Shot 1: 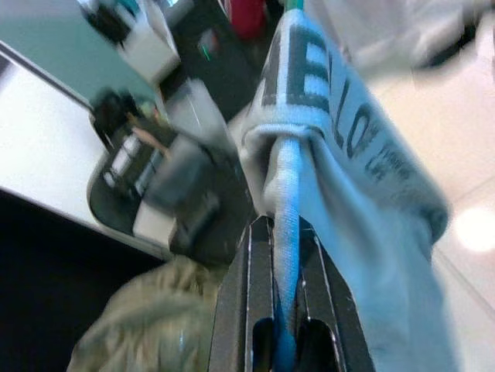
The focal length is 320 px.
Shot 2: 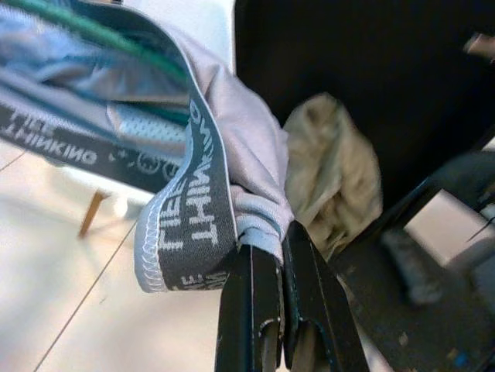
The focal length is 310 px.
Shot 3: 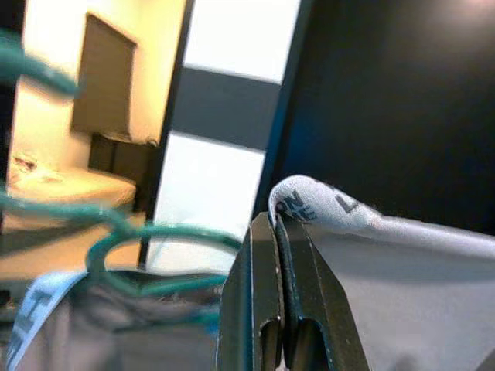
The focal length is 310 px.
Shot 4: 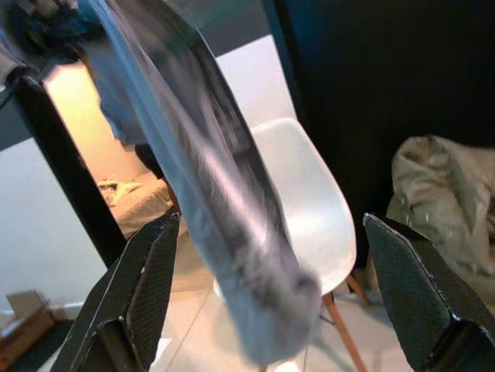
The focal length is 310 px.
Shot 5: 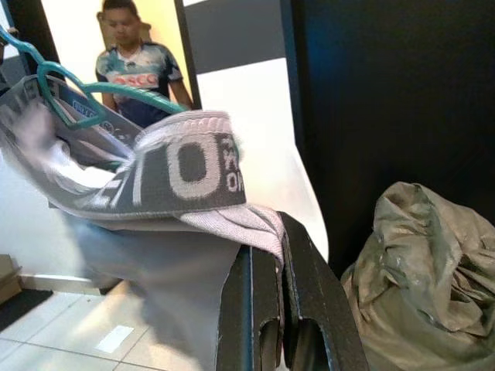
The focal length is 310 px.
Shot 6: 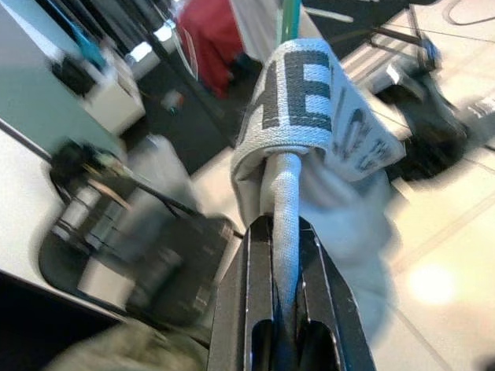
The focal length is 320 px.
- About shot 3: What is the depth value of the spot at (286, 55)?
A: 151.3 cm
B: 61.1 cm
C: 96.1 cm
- C
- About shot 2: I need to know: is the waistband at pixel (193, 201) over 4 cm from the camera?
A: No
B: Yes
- B
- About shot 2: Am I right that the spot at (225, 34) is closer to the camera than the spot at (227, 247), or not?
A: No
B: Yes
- A
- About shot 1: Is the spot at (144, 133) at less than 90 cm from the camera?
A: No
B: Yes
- A
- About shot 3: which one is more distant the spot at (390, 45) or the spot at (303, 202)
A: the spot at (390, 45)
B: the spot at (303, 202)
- A
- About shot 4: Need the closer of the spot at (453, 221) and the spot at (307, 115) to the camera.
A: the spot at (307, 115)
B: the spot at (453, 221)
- B
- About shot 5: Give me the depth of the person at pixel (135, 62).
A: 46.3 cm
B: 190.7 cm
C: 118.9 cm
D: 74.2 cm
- C
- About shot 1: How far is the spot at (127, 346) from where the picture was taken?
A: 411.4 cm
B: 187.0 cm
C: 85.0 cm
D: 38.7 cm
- C
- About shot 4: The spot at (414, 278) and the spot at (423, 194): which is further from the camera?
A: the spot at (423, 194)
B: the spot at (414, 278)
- A
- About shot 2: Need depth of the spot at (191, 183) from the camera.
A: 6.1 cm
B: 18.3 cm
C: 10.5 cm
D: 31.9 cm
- C
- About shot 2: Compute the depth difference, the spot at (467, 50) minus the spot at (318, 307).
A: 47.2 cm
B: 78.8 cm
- B
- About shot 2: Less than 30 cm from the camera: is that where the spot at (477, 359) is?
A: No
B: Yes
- A
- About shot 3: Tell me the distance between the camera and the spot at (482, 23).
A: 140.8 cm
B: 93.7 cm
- B
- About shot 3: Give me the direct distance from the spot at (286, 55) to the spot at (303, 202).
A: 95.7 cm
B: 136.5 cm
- A
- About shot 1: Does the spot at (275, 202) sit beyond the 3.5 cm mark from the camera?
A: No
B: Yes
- B
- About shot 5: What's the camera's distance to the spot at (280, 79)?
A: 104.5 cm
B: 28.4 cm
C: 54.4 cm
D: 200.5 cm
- A
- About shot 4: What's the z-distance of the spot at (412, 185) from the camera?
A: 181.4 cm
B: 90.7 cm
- B
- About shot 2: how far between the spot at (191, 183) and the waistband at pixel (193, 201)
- 0.8 cm
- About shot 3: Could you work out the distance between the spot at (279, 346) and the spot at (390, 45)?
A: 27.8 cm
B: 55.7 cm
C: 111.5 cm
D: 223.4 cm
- C
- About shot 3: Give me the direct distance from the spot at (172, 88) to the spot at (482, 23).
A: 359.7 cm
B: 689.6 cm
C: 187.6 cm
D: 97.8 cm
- D
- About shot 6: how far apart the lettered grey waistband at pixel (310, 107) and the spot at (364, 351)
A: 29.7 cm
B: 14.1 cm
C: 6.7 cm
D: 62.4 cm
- C
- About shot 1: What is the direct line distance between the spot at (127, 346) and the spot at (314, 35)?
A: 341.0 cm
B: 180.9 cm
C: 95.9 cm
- C
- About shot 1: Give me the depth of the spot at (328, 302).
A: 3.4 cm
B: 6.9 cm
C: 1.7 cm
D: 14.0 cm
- B
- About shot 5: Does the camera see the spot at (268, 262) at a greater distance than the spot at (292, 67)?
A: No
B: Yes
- A
